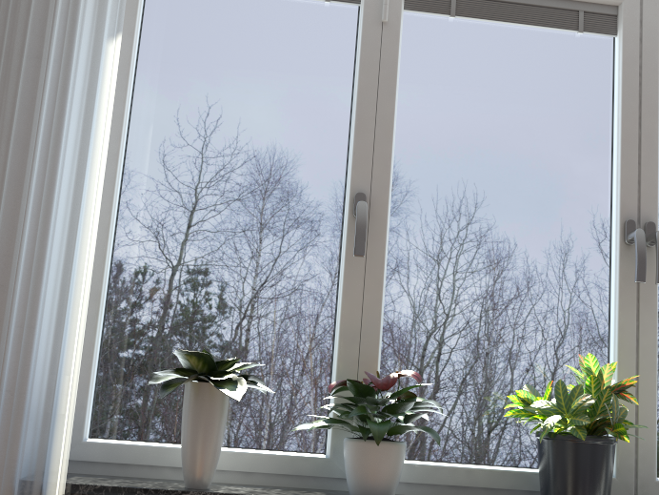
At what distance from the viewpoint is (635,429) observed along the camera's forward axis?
223 cm

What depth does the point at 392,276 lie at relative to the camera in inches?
89.8

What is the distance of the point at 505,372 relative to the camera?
2.26m

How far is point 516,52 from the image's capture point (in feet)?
8.00

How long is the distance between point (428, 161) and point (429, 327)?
0.46m

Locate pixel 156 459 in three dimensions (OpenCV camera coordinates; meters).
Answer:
(-0.43, 0.53, 2.10)

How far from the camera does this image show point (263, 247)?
7.43ft

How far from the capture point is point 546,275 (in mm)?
2319

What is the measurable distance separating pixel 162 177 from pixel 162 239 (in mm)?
169

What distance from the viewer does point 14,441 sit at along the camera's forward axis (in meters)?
1.82

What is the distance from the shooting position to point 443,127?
2.37 m

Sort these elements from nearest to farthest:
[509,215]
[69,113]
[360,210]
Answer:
[69,113]
[360,210]
[509,215]

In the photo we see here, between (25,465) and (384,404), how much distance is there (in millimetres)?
799

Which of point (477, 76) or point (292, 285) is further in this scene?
point (477, 76)

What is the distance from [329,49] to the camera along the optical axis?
239 cm

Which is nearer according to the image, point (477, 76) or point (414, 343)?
point (414, 343)

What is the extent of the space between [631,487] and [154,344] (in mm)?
1302

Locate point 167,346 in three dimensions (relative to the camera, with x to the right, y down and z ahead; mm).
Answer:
(-420, 257, 2194)

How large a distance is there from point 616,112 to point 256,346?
4.00 ft

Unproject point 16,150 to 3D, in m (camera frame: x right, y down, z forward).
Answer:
(-0.70, -0.22, 1.91)

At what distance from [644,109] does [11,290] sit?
1750 millimetres

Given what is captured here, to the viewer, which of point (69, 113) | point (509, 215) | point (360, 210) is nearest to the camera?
point (69, 113)

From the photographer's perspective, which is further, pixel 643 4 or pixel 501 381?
pixel 643 4
